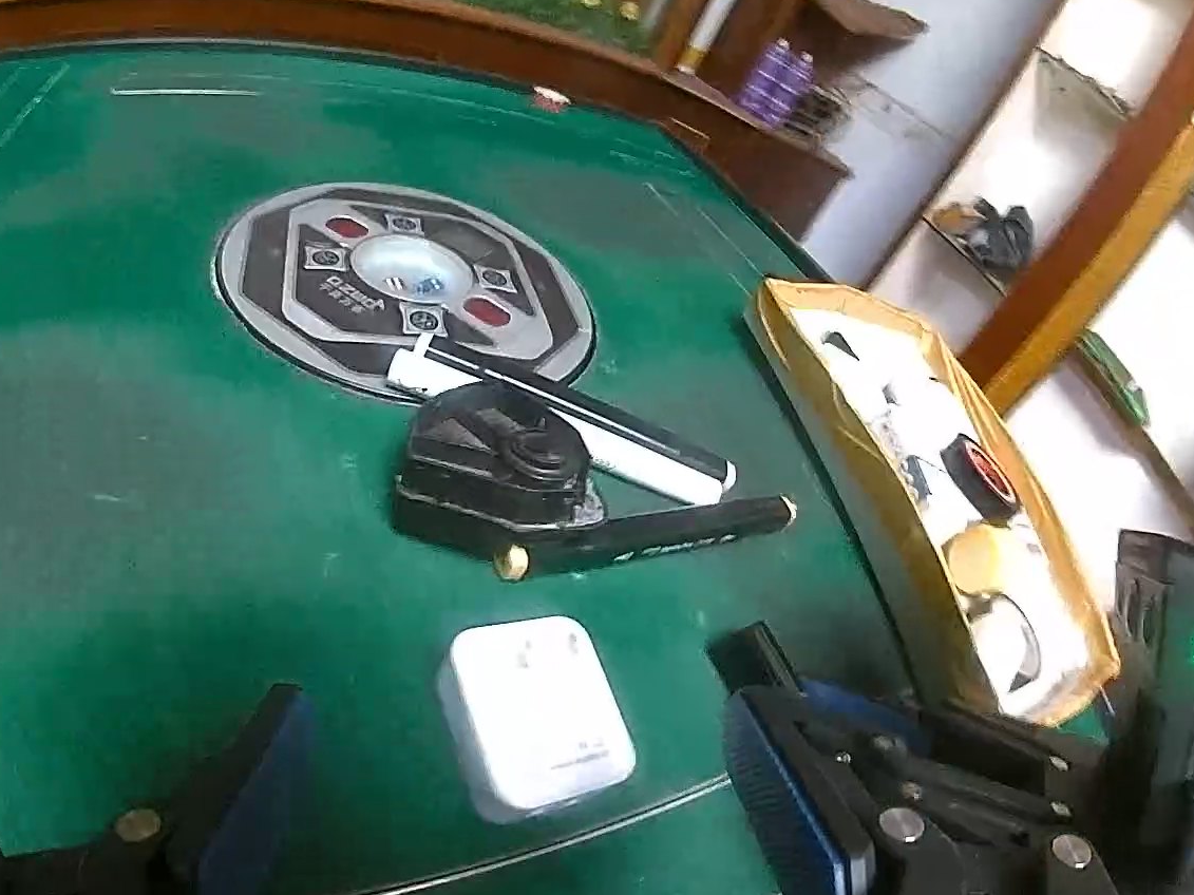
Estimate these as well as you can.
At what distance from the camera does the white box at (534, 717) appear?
14.9 cm.

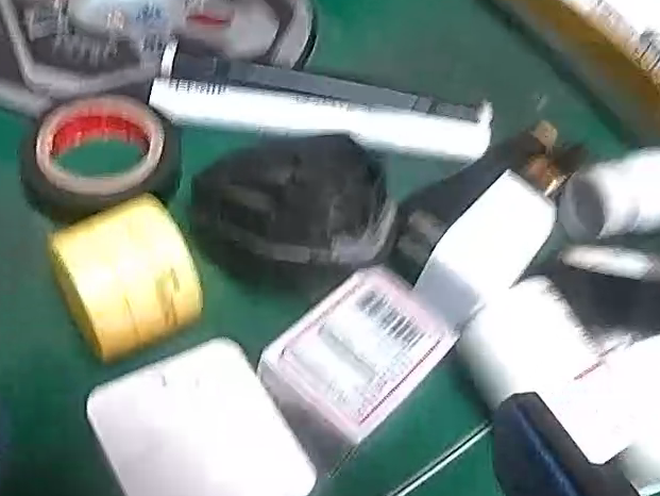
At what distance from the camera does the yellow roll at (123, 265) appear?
17.0 cm.

